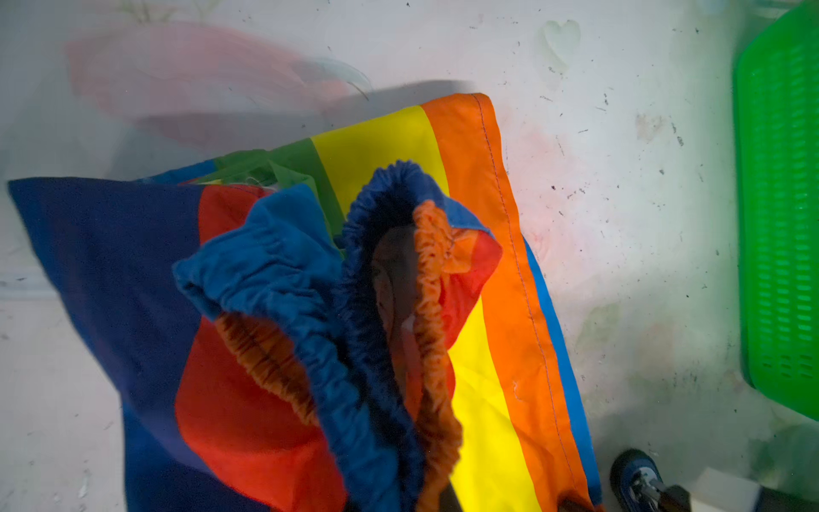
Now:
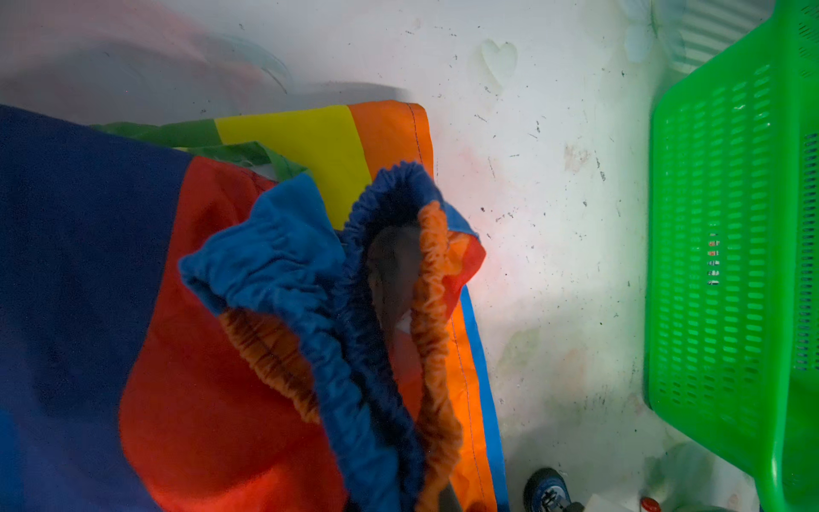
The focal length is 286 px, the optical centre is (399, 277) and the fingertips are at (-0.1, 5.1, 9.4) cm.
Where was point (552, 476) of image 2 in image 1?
[640, 457]
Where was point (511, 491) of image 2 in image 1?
[600, 471]
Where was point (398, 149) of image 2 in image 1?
[467, 140]
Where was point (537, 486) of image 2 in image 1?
[624, 467]
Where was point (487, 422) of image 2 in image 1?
[569, 397]
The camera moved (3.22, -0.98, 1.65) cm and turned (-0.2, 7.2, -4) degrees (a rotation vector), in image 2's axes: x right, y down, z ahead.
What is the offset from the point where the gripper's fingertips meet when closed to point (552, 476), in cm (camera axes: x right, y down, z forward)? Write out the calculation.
In image 1: (640, 457)
Lens distortion: small
With the camera's turn undone = (640, 457) rotated by (0.2, -7.2, 4) degrees = (572, 454)
Shift in y = 454 - 476 = -22 px
Pixels from centre = 454 - 277 = 177 px
Depth = (focal length * move down - pixels from centre * move ahead) / shift = (286 * (-0.98) - 177 * 1.65) / (-22) = (-280.28 - 292.05) / (-22) = -572.33 / (-22) = 26.0 cm
Right of the camera: about 14.0 cm
Down from the camera: about 16.8 cm
Offset = (right, down, depth) - fingertips = (14.0, 16.8, 26.0) - (-0.1, 5.1, 9.4) = (14.1, 11.7, 16.6) cm
Would closing now pinch that exact spot? no
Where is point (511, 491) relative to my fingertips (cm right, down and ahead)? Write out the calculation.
In image 1: (600, 471)
Lens distortion: small
With the camera's turn undone = (600, 471) rotated by (0.2, -7.2, 4) degrees = (538, 467)
Shift in x = 538 - 511 = 27 px
Pixels from centre = 538 - 399 = 139 px
Depth = (focal length * move right - pixels from centre * move ahead) / shift = (286 * 3.22 - 139 * 1.65) / 27 = (920.92 - 229.35) / 27 = 691.57 / 27 = 25.6 cm
Right of the camera: about 10.1 cm
Down from the camera: about 17.9 cm
Offset = (right, down, depth) - fingertips = (10.1, 17.9, 25.6) - (-0.1, 5.1, 9.4) = (10.2, 12.8, 16.2) cm
Would closing now pinch that exact spot? no
